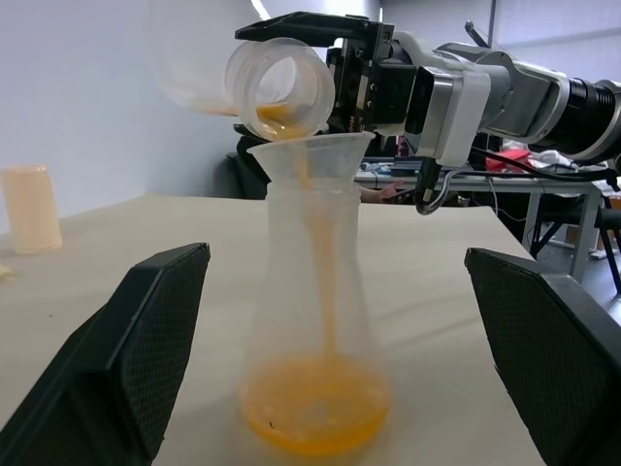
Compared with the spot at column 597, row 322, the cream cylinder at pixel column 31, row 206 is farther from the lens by 45.6 centimeters.
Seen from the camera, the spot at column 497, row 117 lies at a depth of 27.9 centimeters.
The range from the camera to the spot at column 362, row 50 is 21.0 centimeters.
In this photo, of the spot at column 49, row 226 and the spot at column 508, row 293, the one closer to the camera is the spot at column 508, row 293.
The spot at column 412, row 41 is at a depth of 22.0 centimeters.
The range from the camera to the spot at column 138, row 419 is 6.2 centimeters.
